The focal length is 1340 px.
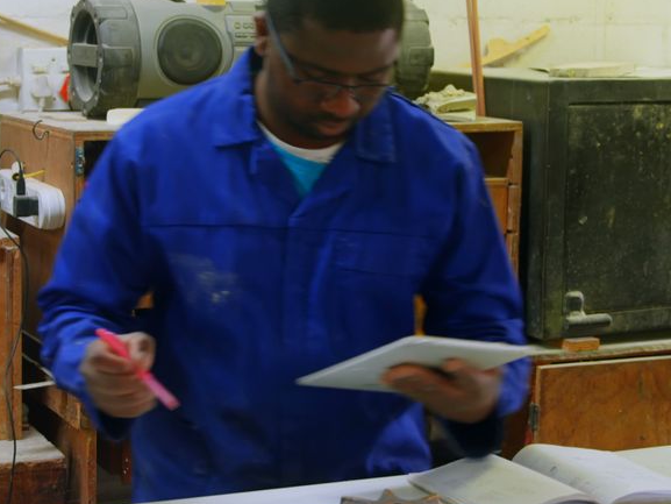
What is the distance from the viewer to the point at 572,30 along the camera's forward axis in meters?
3.57

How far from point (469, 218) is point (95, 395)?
1.66 ft

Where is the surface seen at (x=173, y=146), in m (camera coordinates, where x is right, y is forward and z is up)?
(-0.20, 1.63, 0.13)

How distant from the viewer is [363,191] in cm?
163

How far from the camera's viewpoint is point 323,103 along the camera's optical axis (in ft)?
5.07

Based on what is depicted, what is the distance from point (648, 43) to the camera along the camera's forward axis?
3.66m

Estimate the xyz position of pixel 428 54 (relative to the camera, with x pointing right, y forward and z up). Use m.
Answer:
(0.21, 2.97, 0.44)

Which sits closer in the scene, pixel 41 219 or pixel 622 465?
pixel 622 465

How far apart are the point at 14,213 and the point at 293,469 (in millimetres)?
1146

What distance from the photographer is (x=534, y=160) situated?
2874 mm

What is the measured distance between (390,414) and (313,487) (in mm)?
145

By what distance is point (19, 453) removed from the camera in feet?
8.42

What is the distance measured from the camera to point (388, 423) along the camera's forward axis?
1715 millimetres

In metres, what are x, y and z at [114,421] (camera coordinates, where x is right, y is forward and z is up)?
(-0.26, 1.59, -0.20)

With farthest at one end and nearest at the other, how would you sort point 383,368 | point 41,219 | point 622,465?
1. point 41,219
2. point 622,465
3. point 383,368

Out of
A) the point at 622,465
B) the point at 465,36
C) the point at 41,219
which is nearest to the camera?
the point at 622,465

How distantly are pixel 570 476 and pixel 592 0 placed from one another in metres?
2.16

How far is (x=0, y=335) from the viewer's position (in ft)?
8.44

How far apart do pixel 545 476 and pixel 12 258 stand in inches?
49.6

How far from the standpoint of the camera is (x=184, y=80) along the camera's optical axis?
2709mm

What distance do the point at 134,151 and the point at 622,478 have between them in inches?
28.5

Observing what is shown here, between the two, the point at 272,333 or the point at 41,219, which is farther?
the point at 41,219
